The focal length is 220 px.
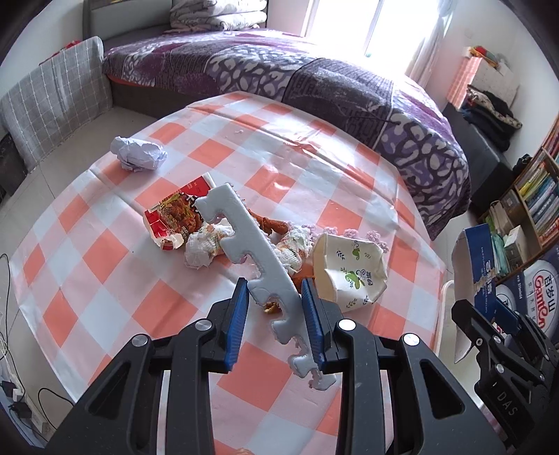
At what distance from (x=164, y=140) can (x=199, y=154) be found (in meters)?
0.085

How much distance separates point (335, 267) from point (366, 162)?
10.48 inches

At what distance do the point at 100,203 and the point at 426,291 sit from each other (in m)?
0.494

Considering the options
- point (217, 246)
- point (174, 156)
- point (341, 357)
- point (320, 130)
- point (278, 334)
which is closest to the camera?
point (341, 357)

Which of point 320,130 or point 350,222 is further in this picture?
point 320,130

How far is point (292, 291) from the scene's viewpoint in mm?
116

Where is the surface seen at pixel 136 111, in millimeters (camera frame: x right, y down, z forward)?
(-725, -626, 823)

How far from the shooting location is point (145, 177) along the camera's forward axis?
0.274 meters

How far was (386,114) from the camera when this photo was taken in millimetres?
410

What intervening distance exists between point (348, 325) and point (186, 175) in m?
0.290

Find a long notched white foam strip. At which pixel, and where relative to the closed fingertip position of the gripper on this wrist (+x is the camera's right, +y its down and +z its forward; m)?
(251,252), offset (-0.013, -0.023, -0.013)

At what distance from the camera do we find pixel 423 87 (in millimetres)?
1409

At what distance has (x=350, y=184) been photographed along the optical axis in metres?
0.324

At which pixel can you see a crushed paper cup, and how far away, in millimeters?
(349, 273), 220 millimeters

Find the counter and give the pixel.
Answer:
(115, 252)

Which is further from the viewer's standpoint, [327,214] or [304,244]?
[327,214]

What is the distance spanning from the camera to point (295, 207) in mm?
291

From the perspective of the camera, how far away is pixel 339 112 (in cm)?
44.7

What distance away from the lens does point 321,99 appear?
44.7 cm

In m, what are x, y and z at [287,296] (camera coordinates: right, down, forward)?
(0.006, 0.036, 0.115)
